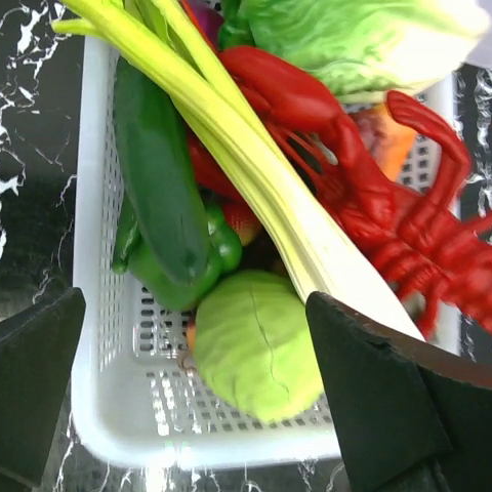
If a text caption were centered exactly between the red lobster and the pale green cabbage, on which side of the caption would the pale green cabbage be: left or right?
left
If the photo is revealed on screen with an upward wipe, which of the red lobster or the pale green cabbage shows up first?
the pale green cabbage
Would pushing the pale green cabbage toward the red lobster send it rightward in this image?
yes
